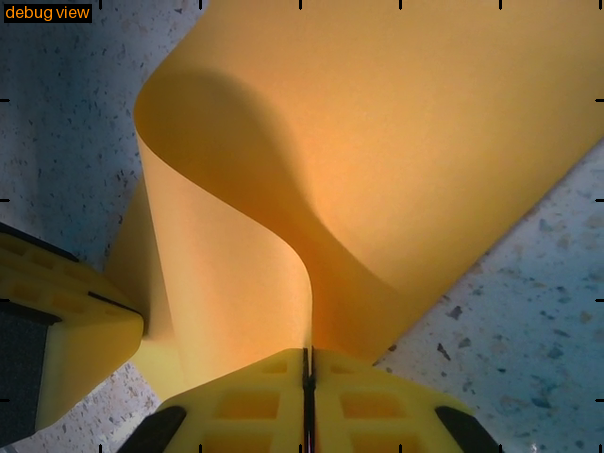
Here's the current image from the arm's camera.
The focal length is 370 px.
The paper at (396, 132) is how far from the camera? 3.2 inches
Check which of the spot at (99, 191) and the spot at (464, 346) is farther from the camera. the spot at (99, 191)
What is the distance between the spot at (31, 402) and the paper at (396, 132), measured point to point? 4.8 inches
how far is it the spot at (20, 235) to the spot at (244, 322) 3.7 inches
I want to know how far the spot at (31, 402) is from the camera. 4.1 inches
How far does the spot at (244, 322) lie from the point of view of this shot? 4.3 inches
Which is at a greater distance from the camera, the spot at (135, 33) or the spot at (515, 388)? the spot at (135, 33)
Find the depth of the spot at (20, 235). 5.3 inches
